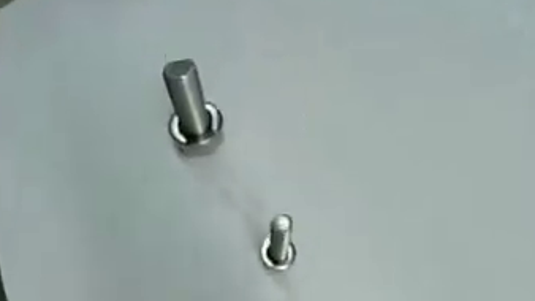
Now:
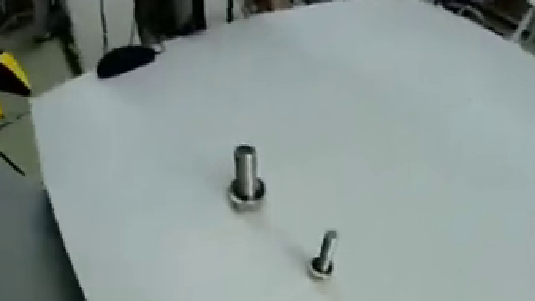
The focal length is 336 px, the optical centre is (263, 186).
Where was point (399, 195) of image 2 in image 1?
[427, 151]
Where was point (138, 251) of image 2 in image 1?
[57, 202]
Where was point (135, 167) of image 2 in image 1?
[77, 84]
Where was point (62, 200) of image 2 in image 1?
out of view
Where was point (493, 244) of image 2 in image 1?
out of view
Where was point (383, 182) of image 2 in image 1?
[407, 127]
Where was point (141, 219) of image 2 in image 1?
[67, 157]
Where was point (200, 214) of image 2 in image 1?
[136, 154]
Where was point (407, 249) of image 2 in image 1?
[424, 241]
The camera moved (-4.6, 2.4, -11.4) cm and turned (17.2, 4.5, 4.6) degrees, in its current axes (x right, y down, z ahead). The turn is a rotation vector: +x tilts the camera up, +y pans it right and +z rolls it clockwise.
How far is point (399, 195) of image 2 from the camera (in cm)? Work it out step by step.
Same point in image 1: (427, 151)
Lens distortion: too large to triangulate
Estimated depth: about 35.1 cm
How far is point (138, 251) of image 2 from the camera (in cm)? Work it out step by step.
Same point in image 1: (57, 202)
Lens distortion: too large to triangulate
Estimated depth: about 30.3 cm
